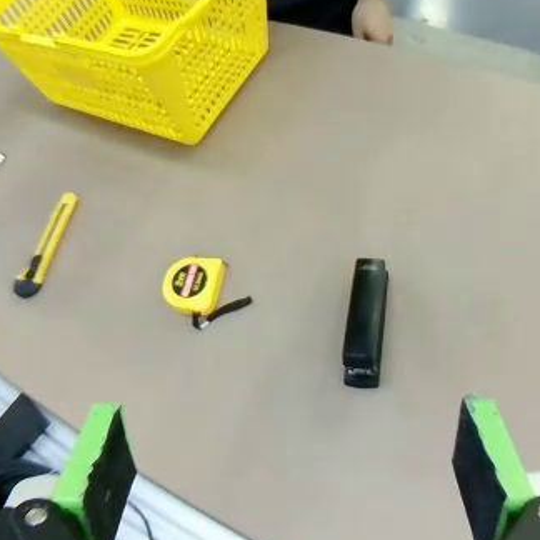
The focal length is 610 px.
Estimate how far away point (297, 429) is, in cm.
53.4
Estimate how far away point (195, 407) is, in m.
0.562
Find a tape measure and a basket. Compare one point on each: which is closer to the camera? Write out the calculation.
Tape measure: at (192, 285), depth ~ 61.3 cm
Basket: at (132, 15), depth ~ 89.1 cm
Comparison: 61.3 < 89.1
Closer: tape measure
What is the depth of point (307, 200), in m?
0.664
